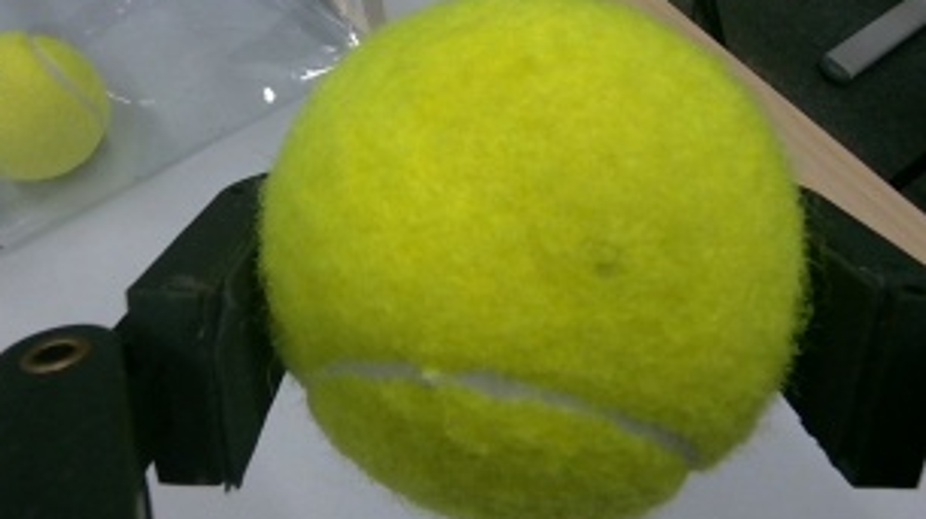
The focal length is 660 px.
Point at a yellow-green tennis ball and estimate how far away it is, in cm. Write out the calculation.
Pixel: (16, 107)
Edges: (19, 31), (19, 177)
Span in the image = 177 - 31 = 146 px
Physical span ~ 6.2 cm
Depth = focal length * physical span / span in the image = 660 * 6.2 / 146 = 28.0 cm
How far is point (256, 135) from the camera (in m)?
0.340
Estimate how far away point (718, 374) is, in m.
0.062
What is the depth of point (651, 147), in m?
0.063
